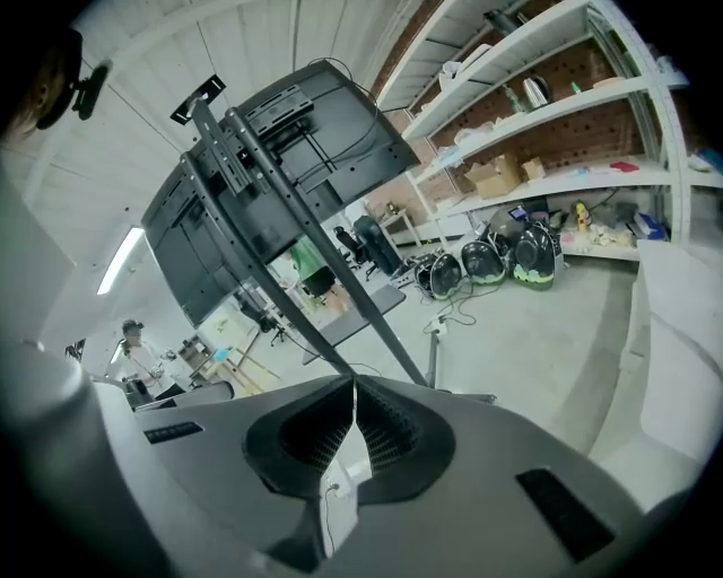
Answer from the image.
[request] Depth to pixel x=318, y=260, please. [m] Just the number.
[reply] 1.92
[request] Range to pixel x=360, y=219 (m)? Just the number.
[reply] 2.31
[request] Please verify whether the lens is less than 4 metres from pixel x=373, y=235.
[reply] yes
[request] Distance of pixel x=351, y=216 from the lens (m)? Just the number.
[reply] 2.48
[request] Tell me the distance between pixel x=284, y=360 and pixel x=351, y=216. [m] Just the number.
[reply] 2.39
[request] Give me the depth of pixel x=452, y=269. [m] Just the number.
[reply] 1.22
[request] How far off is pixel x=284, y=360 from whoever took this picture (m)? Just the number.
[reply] 2.30
